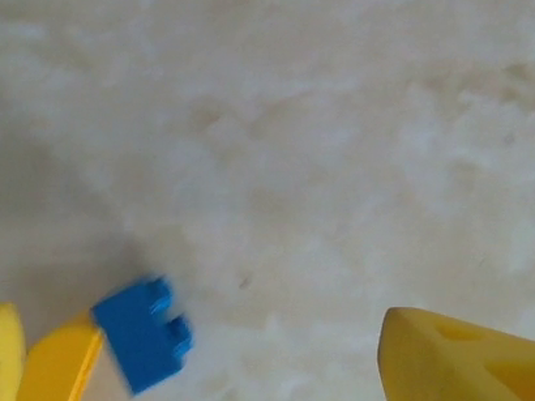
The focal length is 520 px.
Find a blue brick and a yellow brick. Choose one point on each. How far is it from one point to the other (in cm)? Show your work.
Blue brick: pixel (144, 335), depth ≈ 16.7 cm
Yellow brick: pixel (56, 391), depth ≈ 16.2 cm
Offset across the image ≈ 3.2 cm
Depth offset = 16.7 − 16.2 = 0.5 cm
Straight-line distance = √(offset across the image² + depth offset²) = √(3.2² + 0.5²) = 3.2 cm
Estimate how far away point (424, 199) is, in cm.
20.6
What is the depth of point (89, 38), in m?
0.214
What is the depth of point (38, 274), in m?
0.199
